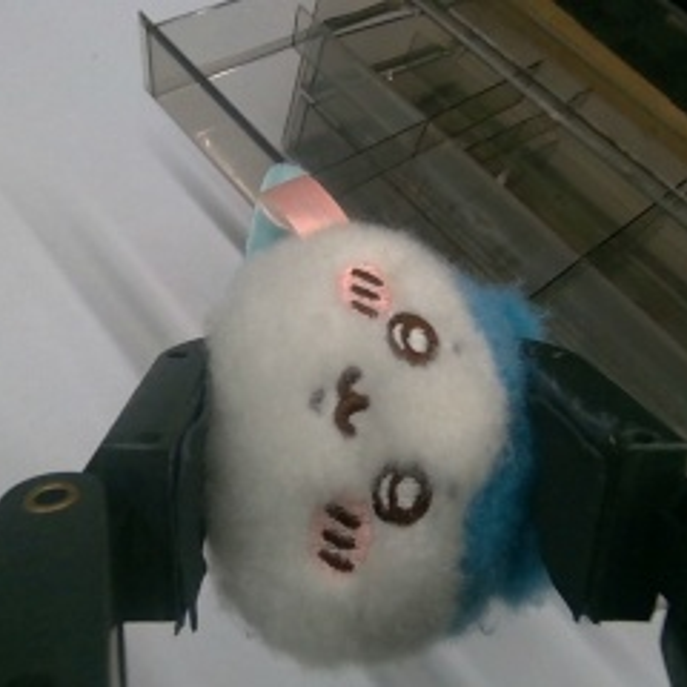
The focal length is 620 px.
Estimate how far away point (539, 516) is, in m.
0.076
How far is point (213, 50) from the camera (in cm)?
22.8
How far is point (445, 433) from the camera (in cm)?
6.8
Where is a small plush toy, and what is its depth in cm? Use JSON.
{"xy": [373, 465], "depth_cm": 6.6}
